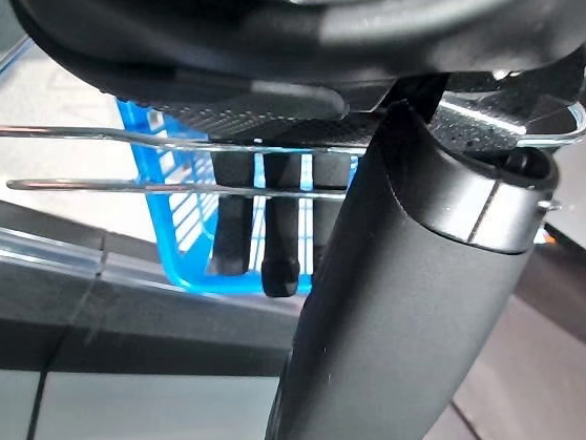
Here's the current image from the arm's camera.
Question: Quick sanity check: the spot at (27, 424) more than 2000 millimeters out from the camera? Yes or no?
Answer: No

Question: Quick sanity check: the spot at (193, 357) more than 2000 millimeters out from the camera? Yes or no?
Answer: No

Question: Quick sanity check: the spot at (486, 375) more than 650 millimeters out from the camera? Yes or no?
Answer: Yes

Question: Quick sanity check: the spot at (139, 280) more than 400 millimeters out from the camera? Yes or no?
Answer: Yes

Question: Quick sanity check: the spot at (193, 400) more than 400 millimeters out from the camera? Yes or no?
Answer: Yes

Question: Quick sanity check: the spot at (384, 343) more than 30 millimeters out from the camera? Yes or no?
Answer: Yes

